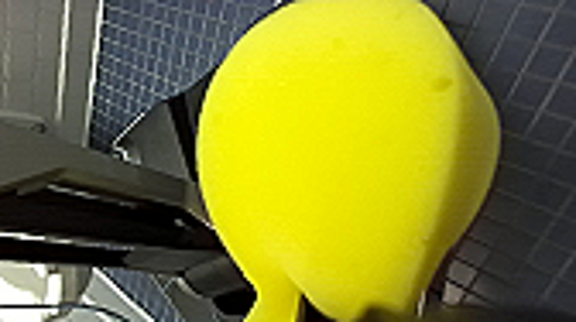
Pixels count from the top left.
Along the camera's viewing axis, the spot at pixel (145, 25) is 94 centimeters out.
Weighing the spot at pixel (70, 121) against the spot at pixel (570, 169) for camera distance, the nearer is the spot at pixel (570, 169).
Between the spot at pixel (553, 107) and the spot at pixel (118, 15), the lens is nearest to the spot at pixel (553, 107).
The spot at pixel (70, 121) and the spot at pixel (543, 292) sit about 147 centimeters from each other.
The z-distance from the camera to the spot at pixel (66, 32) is 100 centimeters.
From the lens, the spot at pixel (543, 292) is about 55 centimeters away.
